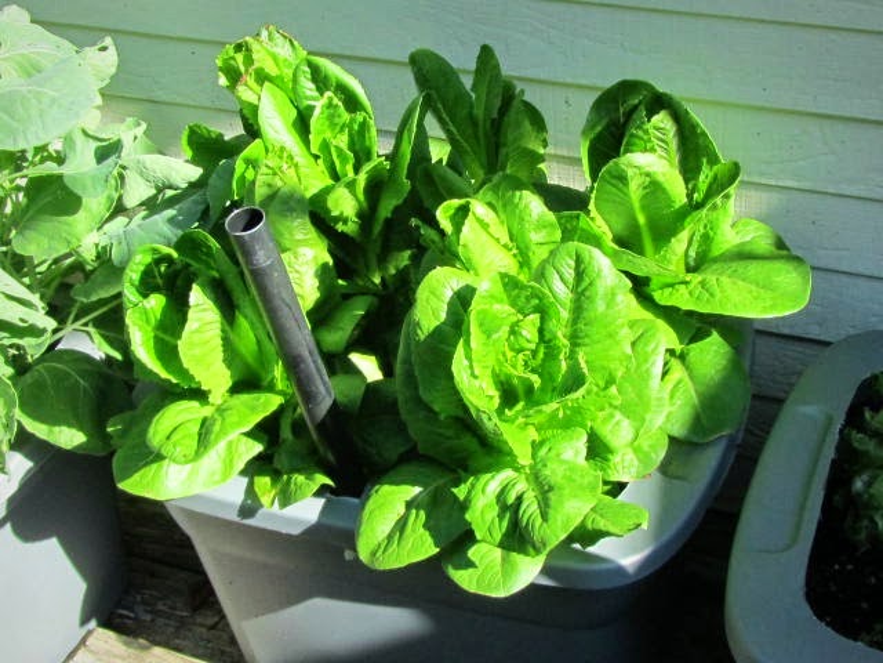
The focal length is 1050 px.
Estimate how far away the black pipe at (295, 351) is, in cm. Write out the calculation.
Edges: (239, 208), (360, 495)
True size: about 30.8 cm
Apparent size = sqrt((360 - 239)^2 + (495 - 208)^2) = 311 px
Depth = focal length * true size / apparent size = 1050 * 30.8 / 311 = 104.0 cm
